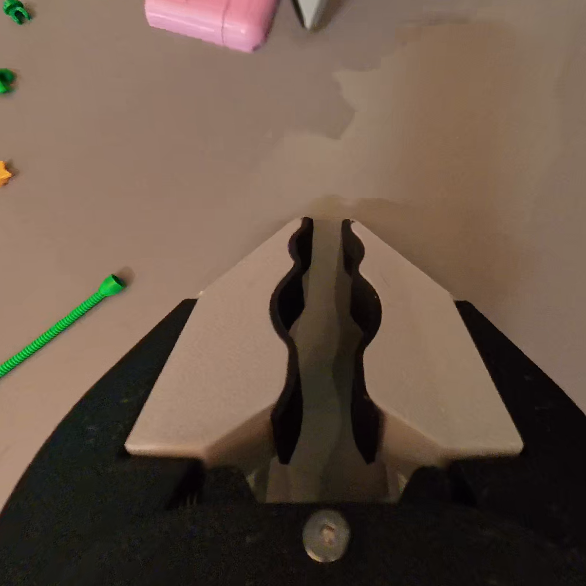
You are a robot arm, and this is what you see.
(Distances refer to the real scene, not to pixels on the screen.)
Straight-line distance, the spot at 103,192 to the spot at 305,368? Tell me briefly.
They're about 10.2 cm apart.
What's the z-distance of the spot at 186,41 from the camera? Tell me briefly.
About 16.5 cm.
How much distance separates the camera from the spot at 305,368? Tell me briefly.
I'd say 14.5 cm.
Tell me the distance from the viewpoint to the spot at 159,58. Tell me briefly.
Its depth is about 16.4 cm.
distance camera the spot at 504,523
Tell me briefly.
Looks like 5.1 cm.
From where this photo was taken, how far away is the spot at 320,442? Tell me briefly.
That's 14.1 cm.
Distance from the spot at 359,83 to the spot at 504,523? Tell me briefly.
roughly 16.4 cm
